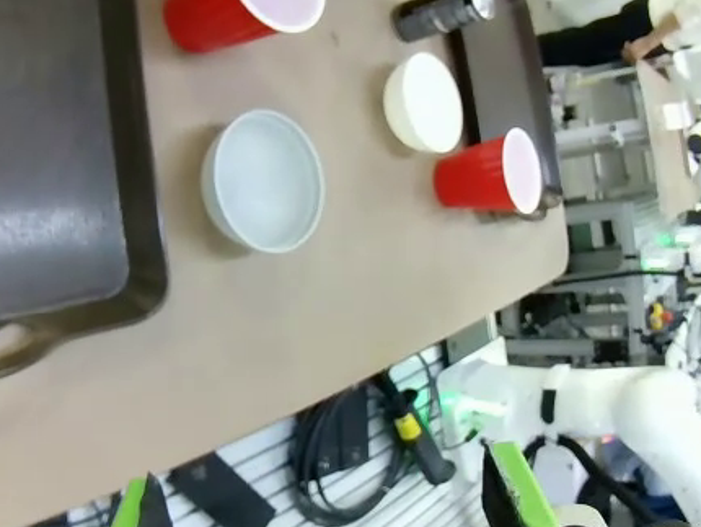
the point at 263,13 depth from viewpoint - 39.0cm
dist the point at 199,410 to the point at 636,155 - 317.8cm
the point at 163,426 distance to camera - 45.0cm
